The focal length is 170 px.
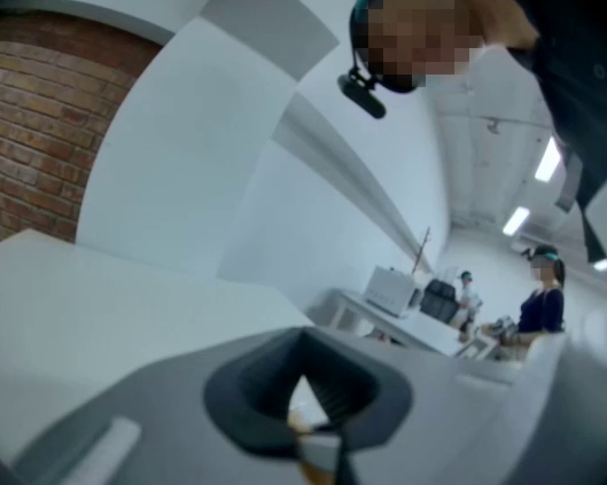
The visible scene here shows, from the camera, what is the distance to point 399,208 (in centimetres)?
121.7

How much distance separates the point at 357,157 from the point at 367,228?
62.9cm

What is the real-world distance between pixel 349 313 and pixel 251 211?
4.104ft

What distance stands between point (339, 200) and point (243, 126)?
68.6 centimetres

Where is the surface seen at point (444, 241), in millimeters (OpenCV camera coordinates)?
(3313, -21, 3423)

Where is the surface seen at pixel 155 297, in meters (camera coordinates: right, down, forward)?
(-0.296, 0.112, 0.273)

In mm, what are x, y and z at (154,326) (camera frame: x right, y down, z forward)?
(-243, 138, 212)

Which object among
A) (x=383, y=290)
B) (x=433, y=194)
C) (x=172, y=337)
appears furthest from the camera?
(x=433, y=194)

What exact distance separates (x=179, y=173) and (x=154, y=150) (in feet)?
0.27

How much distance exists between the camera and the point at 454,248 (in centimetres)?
358.7

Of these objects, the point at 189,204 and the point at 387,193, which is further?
the point at 387,193

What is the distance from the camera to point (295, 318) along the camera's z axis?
1.523ft

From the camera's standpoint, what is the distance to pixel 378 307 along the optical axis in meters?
0.98

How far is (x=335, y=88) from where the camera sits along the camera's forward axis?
0.57 meters

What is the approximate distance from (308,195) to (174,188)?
1.948 feet

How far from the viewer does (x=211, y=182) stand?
408 mm

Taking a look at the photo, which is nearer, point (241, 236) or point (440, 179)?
point (241, 236)

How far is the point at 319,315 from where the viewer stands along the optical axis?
1197 millimetres

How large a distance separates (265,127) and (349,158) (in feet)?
1.71

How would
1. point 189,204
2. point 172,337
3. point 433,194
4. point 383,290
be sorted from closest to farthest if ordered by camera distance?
point 172,337 < point 189,204 < point 383,290 < point 433,194

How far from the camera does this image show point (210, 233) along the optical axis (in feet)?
1.46

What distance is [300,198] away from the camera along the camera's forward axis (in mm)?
808

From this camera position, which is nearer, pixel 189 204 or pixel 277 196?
pixel 189 204
